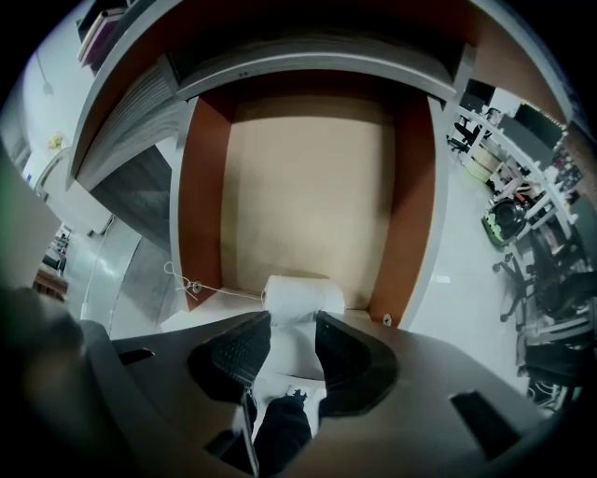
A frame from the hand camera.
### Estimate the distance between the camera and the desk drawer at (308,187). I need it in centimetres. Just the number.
12.6

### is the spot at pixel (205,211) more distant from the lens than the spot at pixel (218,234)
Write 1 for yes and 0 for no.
0

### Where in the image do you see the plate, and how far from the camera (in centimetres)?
Can't see any plate

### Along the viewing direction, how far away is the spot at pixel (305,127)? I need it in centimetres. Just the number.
11.5

